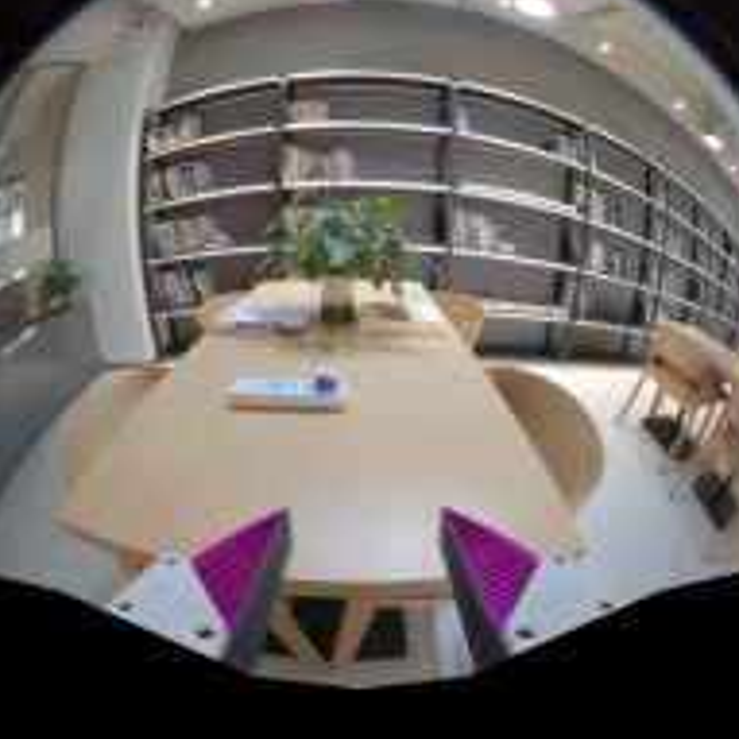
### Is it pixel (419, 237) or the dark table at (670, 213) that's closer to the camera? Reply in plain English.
I can't see the dark table here.

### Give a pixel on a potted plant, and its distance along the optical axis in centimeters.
(346, 245), 74cm

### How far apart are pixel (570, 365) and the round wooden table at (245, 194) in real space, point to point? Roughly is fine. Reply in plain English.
The camera can't see the round wooden table from here.

